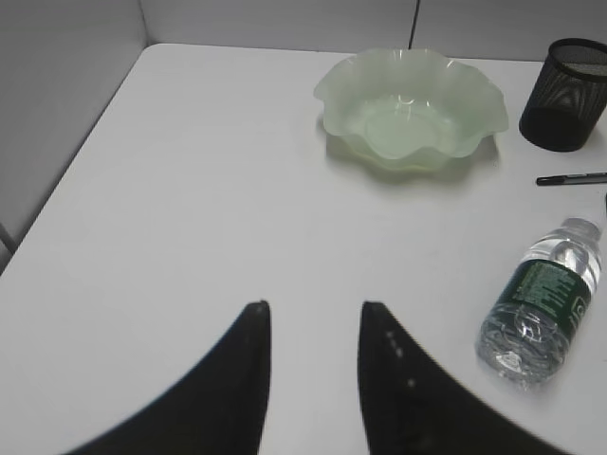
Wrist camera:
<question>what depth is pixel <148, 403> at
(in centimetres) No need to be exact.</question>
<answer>35 centimetres</answer>
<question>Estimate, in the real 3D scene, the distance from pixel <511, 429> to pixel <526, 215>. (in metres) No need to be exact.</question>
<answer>0.46 metres</answer>
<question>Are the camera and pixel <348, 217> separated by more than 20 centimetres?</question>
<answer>Yes</answer>
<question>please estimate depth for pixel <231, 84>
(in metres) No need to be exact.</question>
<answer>0.64 metres</answer>
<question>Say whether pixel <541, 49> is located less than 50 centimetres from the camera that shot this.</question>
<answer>No</answer>
